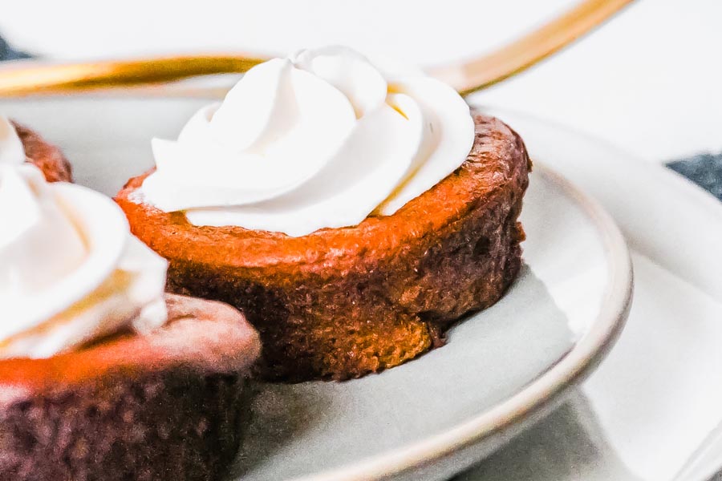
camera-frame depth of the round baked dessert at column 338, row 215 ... 0.192 m.
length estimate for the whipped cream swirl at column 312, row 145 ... 0.055 m.
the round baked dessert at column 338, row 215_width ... 0.067 m.
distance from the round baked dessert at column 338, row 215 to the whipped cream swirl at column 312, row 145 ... 0.014 m.
